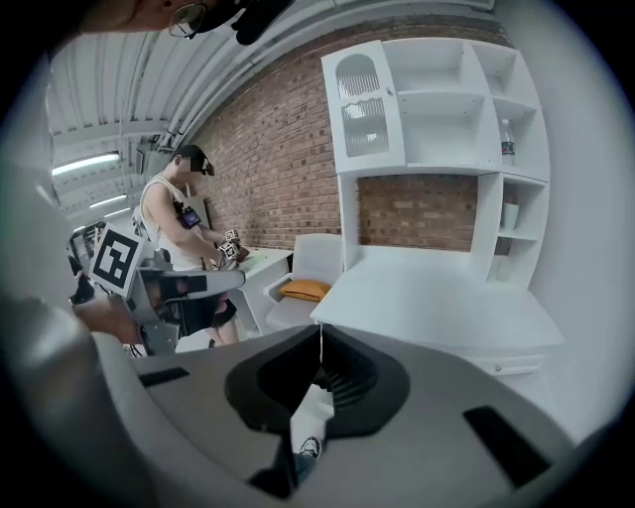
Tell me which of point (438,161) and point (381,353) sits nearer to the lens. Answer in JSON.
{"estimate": "point (381,353)"}
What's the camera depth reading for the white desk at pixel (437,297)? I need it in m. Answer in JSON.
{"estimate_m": 0.495}
